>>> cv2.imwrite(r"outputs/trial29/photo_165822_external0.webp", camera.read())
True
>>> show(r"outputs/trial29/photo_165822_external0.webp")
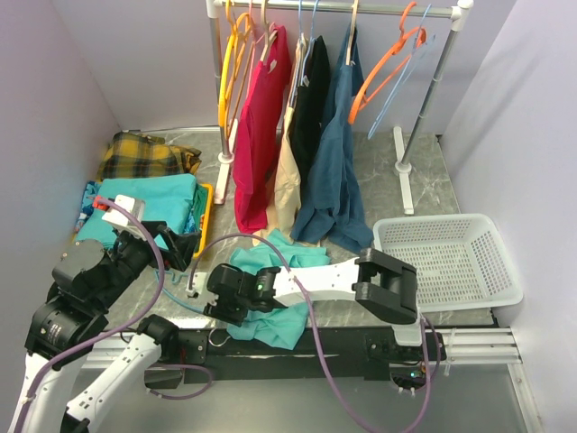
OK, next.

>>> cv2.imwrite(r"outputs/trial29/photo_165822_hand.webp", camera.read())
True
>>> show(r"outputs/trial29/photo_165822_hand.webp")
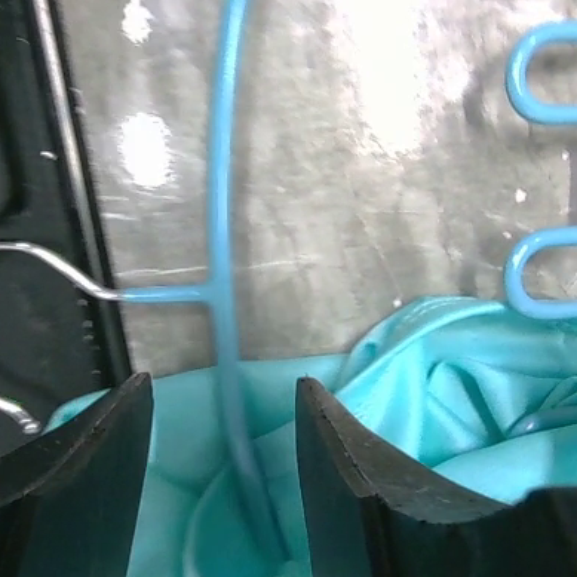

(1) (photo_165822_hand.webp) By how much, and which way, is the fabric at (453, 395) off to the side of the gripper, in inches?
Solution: right by 2.5 inches
